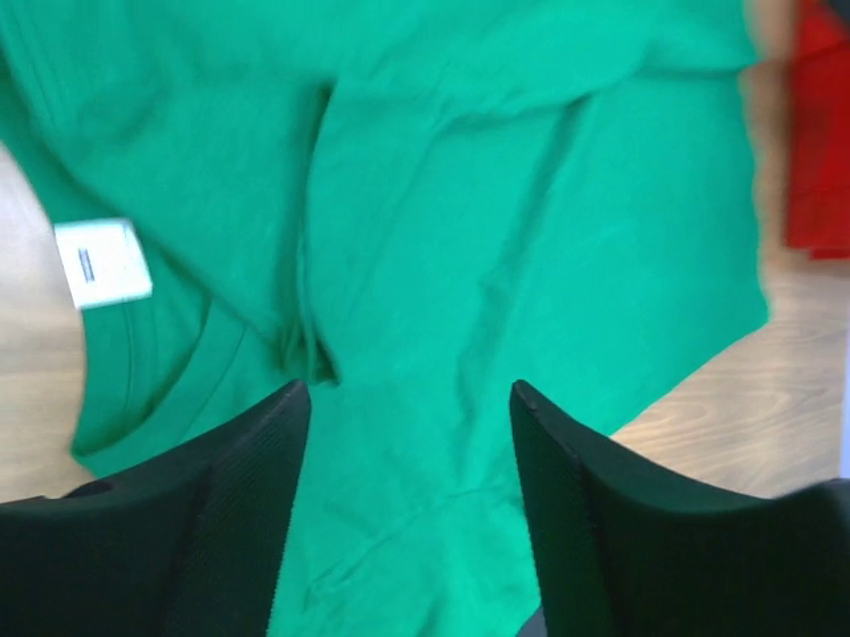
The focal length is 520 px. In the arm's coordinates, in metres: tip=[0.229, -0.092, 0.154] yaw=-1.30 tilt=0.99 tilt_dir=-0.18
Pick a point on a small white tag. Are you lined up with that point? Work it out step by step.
Small white tag: at (101, 255)
Where the gripper would land, going straight down: (268, 357)
Gap right in the picture: about -0.071 m
Gap up in the picture: about 0.046 m
Picture right, in the arm's axes = (cos(yaw), sin(yaw)) = (cos(-1.30), sin(-1.30)) = (0.267, -0.964)
Picture up, in the arm's axes = (-sin(yaw), cos(yaw)) = (0.964, 0.267)
Move = gap right * picture right + gap up * picture up = -0.071 * (0.267, -0.964) + 0.046 * (0.964, 0.267) = (0.025, 0.081) m
Goal = tip + move = (0.229, -0.092) + (0.025, 0.081) = (0.254, -0.011) m
Distance to move = sqrt(0.025^2 + 0.081^2) = 0.085 m
Lined up (within 0.02 m)? 0.085 >= 0.02, so no
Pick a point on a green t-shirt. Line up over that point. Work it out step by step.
Green t-shirt: at (415, 206)
Where the gripper would land, going straight down: (268, 357)
Gap right in the picture: about 0.088 m
Gap up in the picture: about 0.085 m
Picture right, in the arm's axes = (cos(yaw), sin(yaw)) = (cos(-1.30), sin(-1.30)) = (0.267, -0.964)
Picture up, in the arm's axes = (-sin(yaw), cos(yaw)) = (0.964, 0.267)
Move = gap right * picture right + gap up * picture up = 0.088 * (0.267, -0.964) + 0.085 * (0.964, 0.267) = (0.105, -0.062) m
Goal = tip + move = (0.229, -0.092) + (0.105, -0.062) = (0.334, -0.154) m
Distance to move = sqrt(0.105^2 + (-0.062)^2) = 0.122 m
Lined up to begin with (within 0.02 m)? 0.122 >= 0.02, so no
